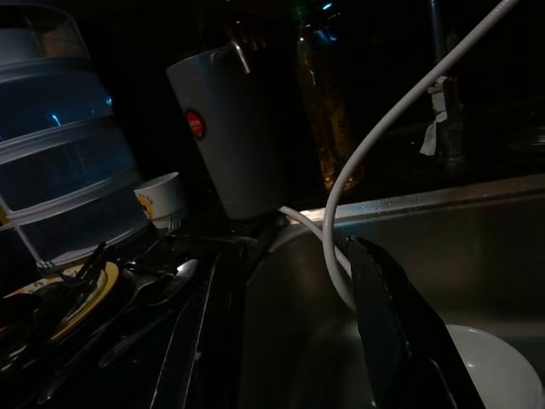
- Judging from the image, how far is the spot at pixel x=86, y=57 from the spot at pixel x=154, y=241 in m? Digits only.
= 0.328
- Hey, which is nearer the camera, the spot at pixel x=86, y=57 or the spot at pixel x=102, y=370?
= spot at pixel x=102, y=370
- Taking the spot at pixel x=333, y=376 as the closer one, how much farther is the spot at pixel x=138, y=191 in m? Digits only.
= 0.133
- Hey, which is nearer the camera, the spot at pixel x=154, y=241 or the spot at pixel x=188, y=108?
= spot at pixel x=188, y=108
